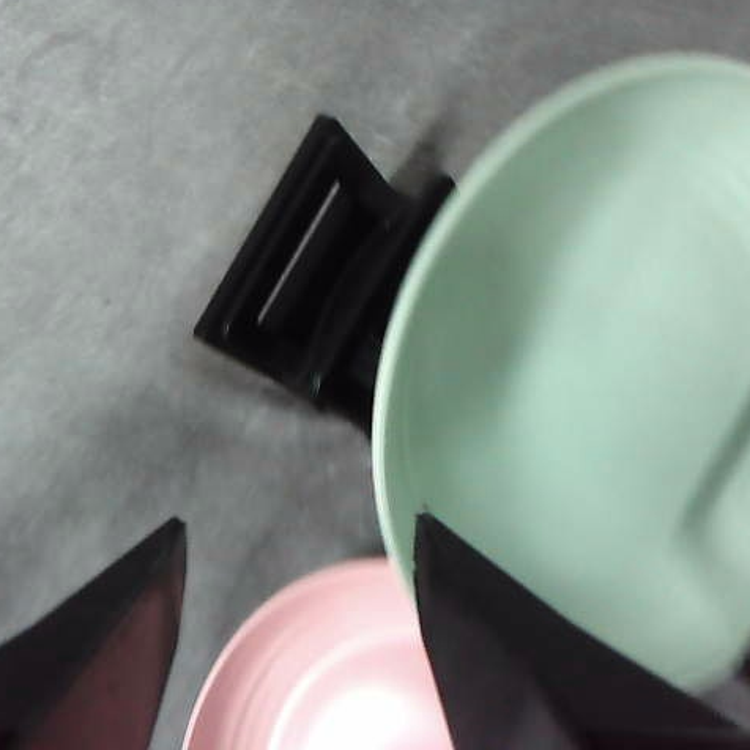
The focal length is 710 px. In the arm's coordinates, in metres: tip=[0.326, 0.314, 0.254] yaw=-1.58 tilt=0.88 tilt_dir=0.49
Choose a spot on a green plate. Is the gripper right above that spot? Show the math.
Green plate: at (601, 374)
Going straight down, the gripper lands at: (554, 605)
Gap right in the image ≈ 0.039 m
Gap up in the image ≈ 0.070 m
Image right, in the arm's axes = (cos(yaw), sin(yaw)) = (cos(-1.58), sin(-1.58)) = (-0.009, -1.000)
Image up, in the arm's axes = (-sin(yaw), cos(yaw)) = (1.000, -0.009)
Move = gap right · image right + gap up · image up = 0.039 · (-0.009, -1.000) + 0.070 · (1.000, -0.009) = (0.070, -0.040) m
Target = tip + move = (0.326, 0.314) + (0.070, -0.040) = (0.396, 0.274) m
Distance to move = √(0.070² + (-0.040)²) = 0.081 m
Lined up (within 0.02 m)? 0.081 ≥ 0.02, so no
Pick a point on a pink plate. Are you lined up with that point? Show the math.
Pink plate: at (317, 670)
Going straight down, the gripper lands at: (554, 605)
Gap right in the image ≈ -0.106 m
Gap up in the image ≈ -0.027 m
Image right, in the arm's axes = (cos(yaw), sin(yaw)) = (cos(-1.58), sin(-1.58)) = (-0.009, -1.000)
Image up, in the arm's axes = (-sin(yaw), cos(yaw)) = (1.000, -0.009)
Move = gap right · image right + gap up · image up = -0.106 · (-0.009, -1.000) + (-0.027) · (1.000, -0.009) = (-0.026, 0.106) m
Target = tip + move = (0.326, 0.314) + (-0.026, 0.106) = (0.300, 0.420) m
Distance to move = √((-0.026)² + 0.106²) = 0.109 m
Lined up (within 0.02 m)? 0.109 ≥ 0.02, so no
